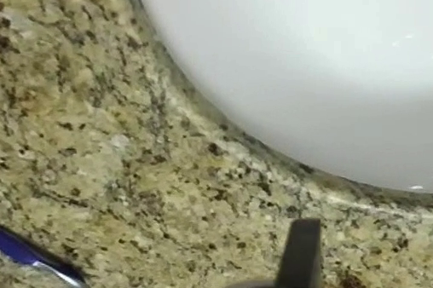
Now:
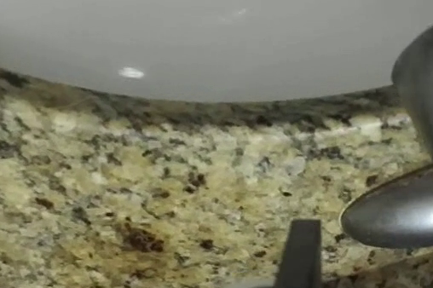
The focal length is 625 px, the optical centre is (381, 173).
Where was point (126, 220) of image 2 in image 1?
[347, 268]
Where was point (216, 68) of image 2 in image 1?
[428, 170]
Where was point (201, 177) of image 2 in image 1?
[406, 241]
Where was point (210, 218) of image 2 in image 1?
[403, 272]
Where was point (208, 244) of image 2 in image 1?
out of view
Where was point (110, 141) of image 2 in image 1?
[357, 211]
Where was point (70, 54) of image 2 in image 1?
[343, 155]
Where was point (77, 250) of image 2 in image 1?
out of view
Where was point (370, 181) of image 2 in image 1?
out of view
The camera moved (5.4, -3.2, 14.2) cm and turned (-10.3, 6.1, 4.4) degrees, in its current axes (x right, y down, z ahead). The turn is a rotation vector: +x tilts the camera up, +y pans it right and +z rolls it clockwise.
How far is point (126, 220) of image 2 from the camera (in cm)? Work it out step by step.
Same point in image 1: (347, 268)
Lens distortion: small
With the camera's turn undone = (347, 268) rotated by (10.3, -6.1, -4.4) degrees = (283, 160)
Disparity in x = 283 - 126 = 157 px
Pixels from centre = 283 - 381 = -98 px
Depth = (focal length · move right - pixels from centre · move ahead) / disparity = (625 · 5.4 - (-98) · 14.2) / 157 = (3375 - (-1391.6)) / 157 = 4766.6 / 157 = 30.4 cm
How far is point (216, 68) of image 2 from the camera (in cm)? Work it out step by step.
Same point in image 1: (428, 170)
Lens distortion: small
With the camera's turn undone = (428, 170) rotated by (10.3, -6.1, -4.4) degrees = (357, 55)
Disparity in x = 357 - 216 = 141 px
Pixels from centre = 357 - 381 = -24 px
Depth = (focal length · move right - pixels from centre · move ahead) / disparity = (625 · 5.4 - (-24) · 14.2) / 141 = (3375 - (-340.8)) / 141 = 3715.8 / 141 = 26.4 cm
